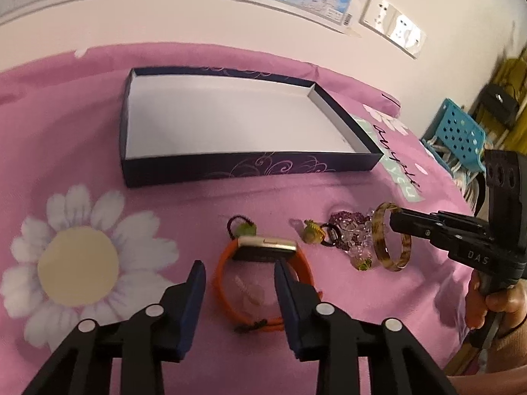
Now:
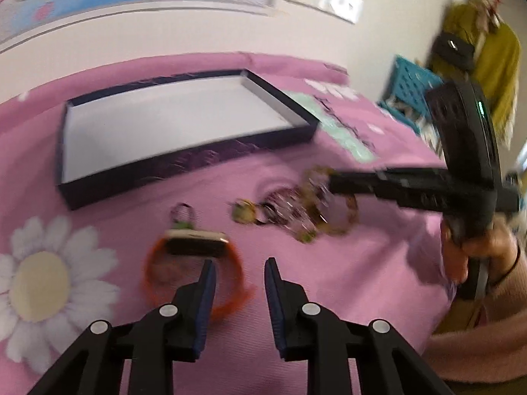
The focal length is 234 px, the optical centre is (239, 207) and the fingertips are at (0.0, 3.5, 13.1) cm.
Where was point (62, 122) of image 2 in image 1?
[125, 90]
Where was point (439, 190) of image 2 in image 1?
[481, 248]
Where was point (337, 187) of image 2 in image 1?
[398, 225]
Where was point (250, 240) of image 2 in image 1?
[313, 258]
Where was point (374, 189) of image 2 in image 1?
[430, 236]
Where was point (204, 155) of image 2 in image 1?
[282, 164]
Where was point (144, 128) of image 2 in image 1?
[213, 119]
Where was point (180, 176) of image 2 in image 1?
[250, 178]
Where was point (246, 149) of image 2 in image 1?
[318, 166]
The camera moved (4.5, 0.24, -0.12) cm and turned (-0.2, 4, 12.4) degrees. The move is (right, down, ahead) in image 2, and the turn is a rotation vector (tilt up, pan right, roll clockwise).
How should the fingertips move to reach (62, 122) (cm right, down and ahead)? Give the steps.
Match in image 1: (125, 90)
Lens distortion: too large to triangulate
Depth ≈ 20.2 cm
Right of the camera ≈ -20.7 cm
Down from the camera ≈ -9.9 cm
Offset = (right, down, depth) - fingertips = (-20.7, -9.9, 20.2) - (0.0, 3.5, 13.1) = (-20.7, -13.4, 7.1) cm
Between the fingers? no
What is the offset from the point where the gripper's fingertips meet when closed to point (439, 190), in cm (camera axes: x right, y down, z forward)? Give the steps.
Match in image 1: (481, 248)
Lens distortion: too large to triangulate
Depth ≈ 11.1 cm
Right of the camera ≈ 13.0 cm
Down from the camera ≈ -1.1 cm
Offset = (right, down, depth) - fingertips = (13.0, -1.1, 11.1) - (0.0, 3.5, 13.1) = (13.0, -4.6, -2.0) cm
Between the fingers? no
